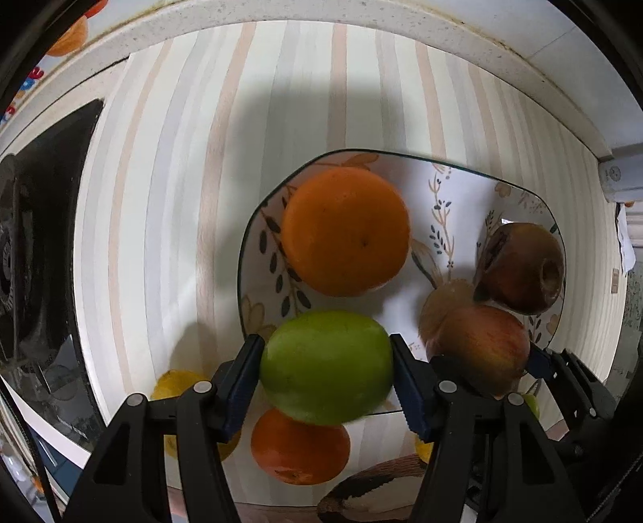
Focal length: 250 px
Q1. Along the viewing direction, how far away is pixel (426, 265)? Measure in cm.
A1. Approx. 15.4 cm.

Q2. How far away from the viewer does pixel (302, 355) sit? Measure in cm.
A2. Approx. 9.3 cm.

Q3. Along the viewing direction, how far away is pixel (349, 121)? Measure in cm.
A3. Approx. 14.8 cm.

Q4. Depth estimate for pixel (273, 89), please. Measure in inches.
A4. Approx. 5.5 in.

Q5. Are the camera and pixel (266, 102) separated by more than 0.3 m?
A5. No.

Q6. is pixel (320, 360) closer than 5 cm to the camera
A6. No.

